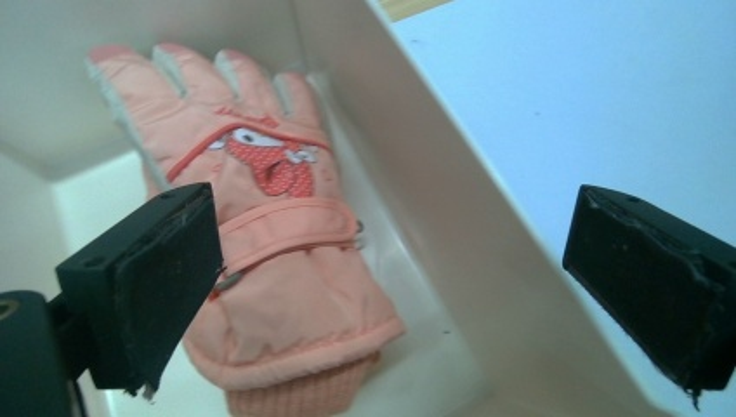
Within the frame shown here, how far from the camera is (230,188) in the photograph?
0.605 feet

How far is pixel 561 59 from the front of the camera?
312 mm

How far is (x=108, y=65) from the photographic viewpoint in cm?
21.1

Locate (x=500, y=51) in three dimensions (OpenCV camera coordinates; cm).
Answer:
(11.1, -13.2, 31.5)

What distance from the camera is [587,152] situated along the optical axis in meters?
0.28

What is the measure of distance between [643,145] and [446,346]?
0.702 ft

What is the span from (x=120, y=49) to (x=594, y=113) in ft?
1.09

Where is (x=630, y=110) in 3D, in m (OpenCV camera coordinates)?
(0.207, -0.078, 0.295)

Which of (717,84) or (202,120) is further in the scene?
(717,84)

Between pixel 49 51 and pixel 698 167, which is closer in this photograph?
pixel 49 51

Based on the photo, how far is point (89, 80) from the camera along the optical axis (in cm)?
23.6

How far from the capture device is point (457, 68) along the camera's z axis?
30.7cm

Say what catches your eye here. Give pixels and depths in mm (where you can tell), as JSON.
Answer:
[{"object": "box wall", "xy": [452, 200]}, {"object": "salmon-pink ski glove", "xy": [278, 252], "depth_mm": 172}]

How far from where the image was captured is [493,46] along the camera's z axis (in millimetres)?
316

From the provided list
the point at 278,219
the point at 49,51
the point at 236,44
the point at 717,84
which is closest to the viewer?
the point at 278,219

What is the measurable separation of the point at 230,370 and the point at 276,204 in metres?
0.08

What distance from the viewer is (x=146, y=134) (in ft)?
0.64

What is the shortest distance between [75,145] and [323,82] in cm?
18.3
